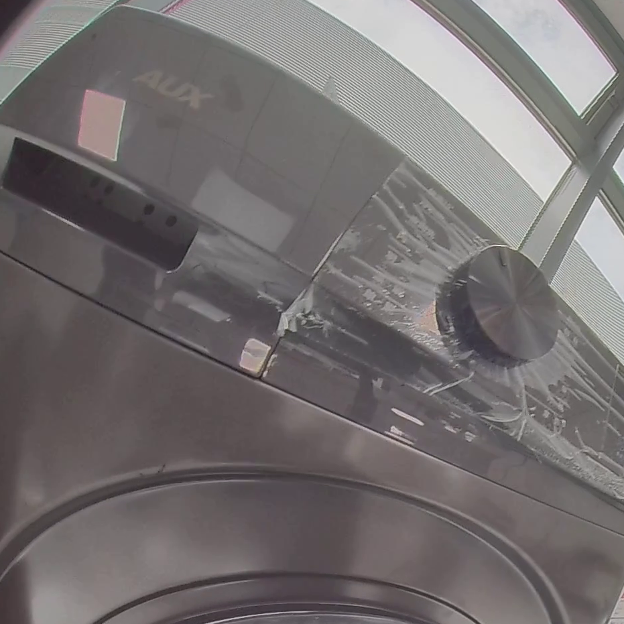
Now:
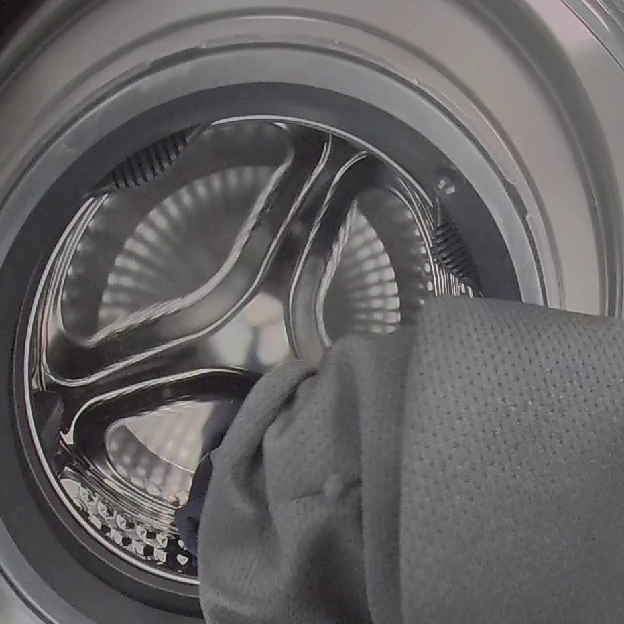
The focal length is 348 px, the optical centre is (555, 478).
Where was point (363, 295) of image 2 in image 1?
hidden
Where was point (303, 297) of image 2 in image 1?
hidden
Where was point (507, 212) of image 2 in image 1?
out of view
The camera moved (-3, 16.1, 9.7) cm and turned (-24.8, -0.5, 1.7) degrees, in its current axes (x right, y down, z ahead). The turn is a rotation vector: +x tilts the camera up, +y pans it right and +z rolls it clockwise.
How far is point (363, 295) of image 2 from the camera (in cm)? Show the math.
Match in image 1: hidden, so can't triangulate
Depth by eye: about 35.8 cm
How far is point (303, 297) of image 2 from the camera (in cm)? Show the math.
Match in image 1: hidden, so can't triangulate
Depth by eye: about 29.2 cm
